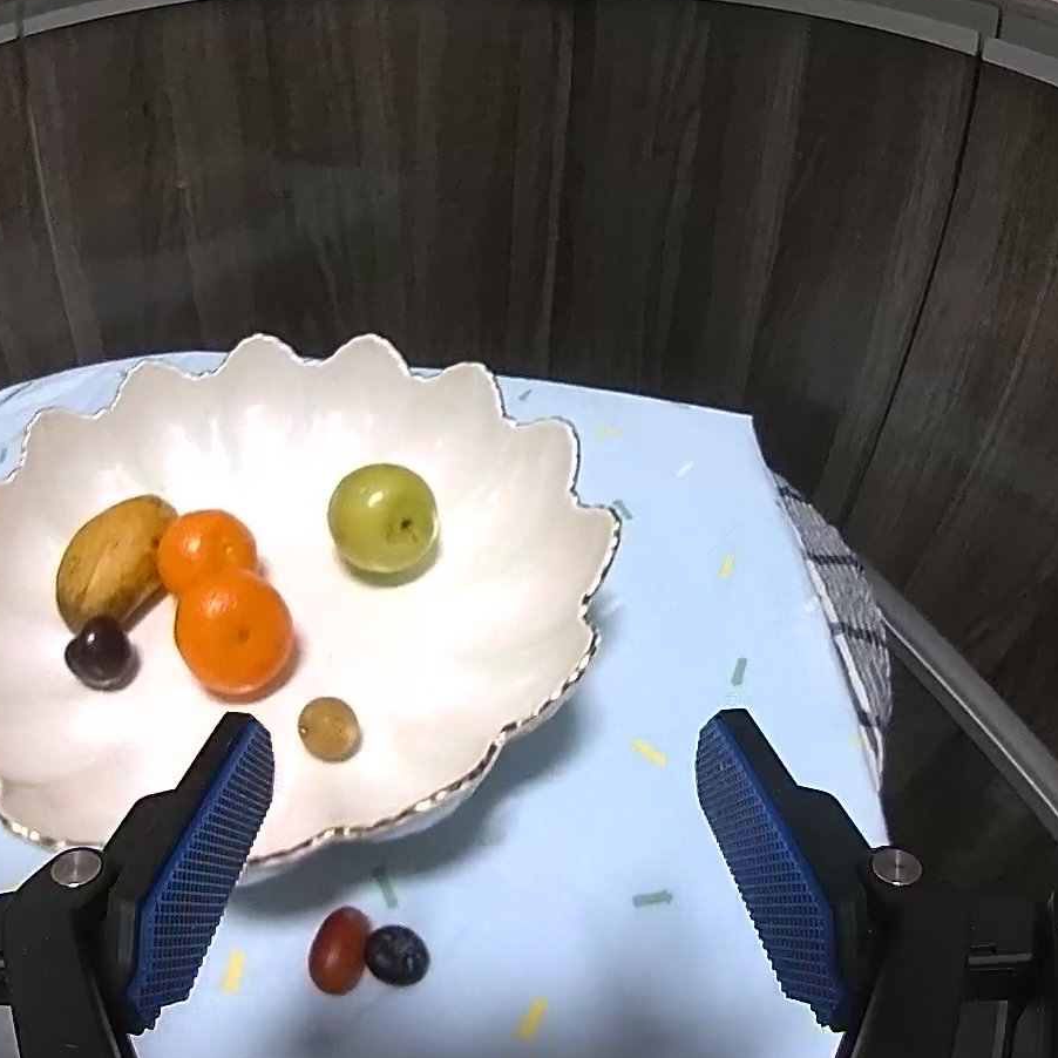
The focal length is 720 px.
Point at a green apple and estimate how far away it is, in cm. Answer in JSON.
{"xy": [385, 516], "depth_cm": 30.0}
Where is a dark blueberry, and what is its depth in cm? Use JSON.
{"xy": [398, 955], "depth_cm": 19.3}
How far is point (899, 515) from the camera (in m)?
0.38
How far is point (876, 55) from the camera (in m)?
0.28
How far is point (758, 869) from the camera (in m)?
0.09
